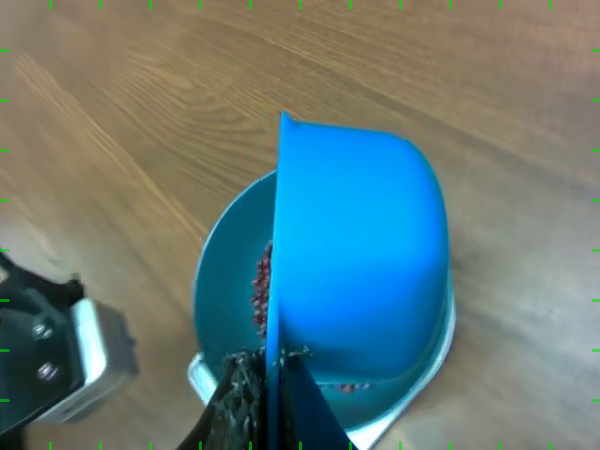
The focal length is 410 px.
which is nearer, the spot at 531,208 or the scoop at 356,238 The scoop at 356,238, it seems.
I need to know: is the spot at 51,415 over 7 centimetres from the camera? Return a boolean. true
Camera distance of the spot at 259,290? Its depth is about 31.9 centimetres.
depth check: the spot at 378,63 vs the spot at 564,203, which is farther The spot at 378,63 is the more distant one.
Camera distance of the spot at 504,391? Approximately 27.9 centimetres.
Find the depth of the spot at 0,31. The depth is 73.4 centimetres.
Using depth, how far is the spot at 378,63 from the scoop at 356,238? roughly 34.8 centimetres
